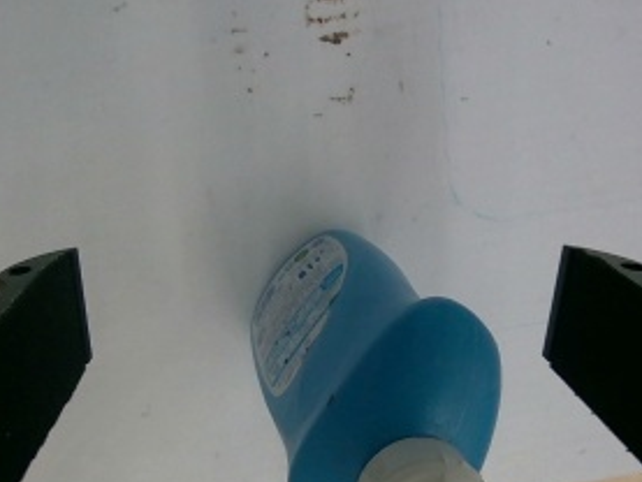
**For this image, is the camera closer to the blue bottle at (374, 364) or not, when compared with point (594, 346)? Format: JSON**
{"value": false}

**How far away from the viewer does point (371, 351) sit? (in millimetres) Format: JSON**
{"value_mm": 156}

**Tell me if point (147, 297) is farther away than point (592, 265). Format: JSON**
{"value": true}

**Please compare point (434, 86) and point (594, 334) and say which is nearer to the camera. Format: JSON**
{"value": "point (594, 334)"}

**Depth to point (144, 415), please. (in millimetres) Format: JSON**
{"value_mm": 302}

**Estimate how far point (592, 265) lies from the blue bottle at (374, 364) in the physical scene. (in millimetres) Format: JSON**
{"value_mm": 73}

